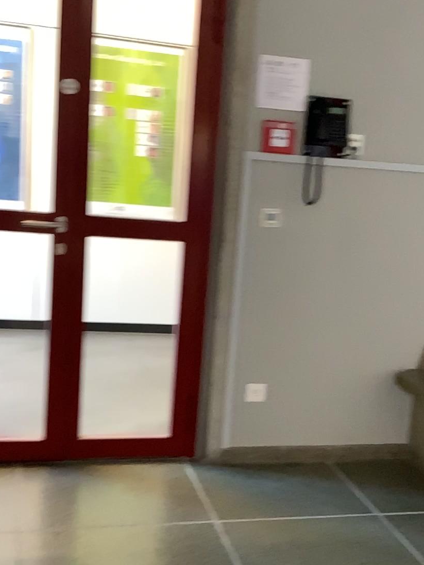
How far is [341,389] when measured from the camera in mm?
3900

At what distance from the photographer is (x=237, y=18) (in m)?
3.54

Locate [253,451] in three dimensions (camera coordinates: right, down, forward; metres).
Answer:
(0.19, 0.79, 3.83)

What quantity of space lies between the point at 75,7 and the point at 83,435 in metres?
1.81

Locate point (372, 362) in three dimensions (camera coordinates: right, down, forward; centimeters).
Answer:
(78, 39, 391)

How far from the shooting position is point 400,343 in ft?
12.9

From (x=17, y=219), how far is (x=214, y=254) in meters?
0.84

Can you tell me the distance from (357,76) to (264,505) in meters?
1.91

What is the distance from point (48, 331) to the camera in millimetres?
3538

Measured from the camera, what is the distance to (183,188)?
3.61m

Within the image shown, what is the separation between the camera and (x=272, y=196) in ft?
12.0

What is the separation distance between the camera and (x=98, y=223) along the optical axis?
3587 mm

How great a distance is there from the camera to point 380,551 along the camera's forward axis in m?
2.97

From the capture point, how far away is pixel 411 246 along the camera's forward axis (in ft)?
12.7

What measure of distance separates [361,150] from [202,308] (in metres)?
1.01

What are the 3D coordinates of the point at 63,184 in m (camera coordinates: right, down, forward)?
(-0.61, -0.40, 3.51)
